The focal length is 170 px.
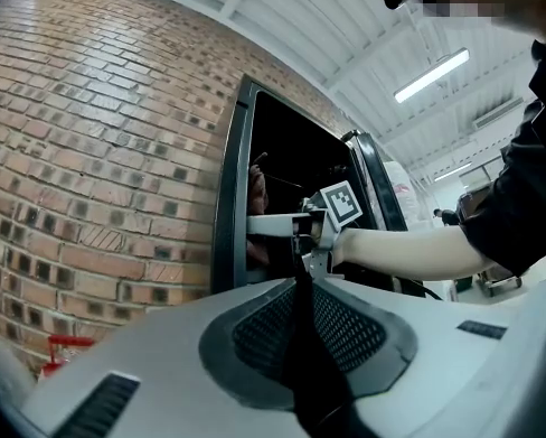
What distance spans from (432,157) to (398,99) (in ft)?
8.668

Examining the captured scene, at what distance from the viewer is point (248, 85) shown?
260 millimetres

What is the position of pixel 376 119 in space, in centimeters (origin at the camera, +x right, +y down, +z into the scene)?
(168.2, -162.9, 212.9)

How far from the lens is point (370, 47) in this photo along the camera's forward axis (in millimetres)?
1115

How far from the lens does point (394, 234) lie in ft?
0.779

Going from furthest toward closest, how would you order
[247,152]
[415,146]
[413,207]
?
1. [415,146]
2. [413,207]
3. [247,152]

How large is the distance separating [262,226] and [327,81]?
7.768 ft

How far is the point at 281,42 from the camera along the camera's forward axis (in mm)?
1243

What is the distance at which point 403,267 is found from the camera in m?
0.220

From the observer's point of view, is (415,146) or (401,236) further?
(415,146)

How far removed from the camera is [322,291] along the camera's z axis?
3.90 inches

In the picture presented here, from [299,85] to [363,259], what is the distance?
153.2 centimetres

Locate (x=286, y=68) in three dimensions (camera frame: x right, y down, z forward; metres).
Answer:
(0.069, -1.331, 1.152)

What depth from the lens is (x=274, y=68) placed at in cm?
102.9

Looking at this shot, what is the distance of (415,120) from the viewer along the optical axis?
1948 millimetres

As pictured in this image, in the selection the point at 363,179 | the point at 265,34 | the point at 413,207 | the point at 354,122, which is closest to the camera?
the point at 363,179

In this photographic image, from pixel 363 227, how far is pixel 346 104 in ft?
7.896

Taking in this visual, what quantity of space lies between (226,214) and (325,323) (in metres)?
0.131

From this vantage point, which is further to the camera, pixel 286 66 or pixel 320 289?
pixel 286 66

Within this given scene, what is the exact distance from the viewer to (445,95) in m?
1.385

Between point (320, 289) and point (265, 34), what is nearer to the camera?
point (320, 289)

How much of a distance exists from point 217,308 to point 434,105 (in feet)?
12.087

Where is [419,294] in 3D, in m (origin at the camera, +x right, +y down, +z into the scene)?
(0.295, 0.175, 0.269)
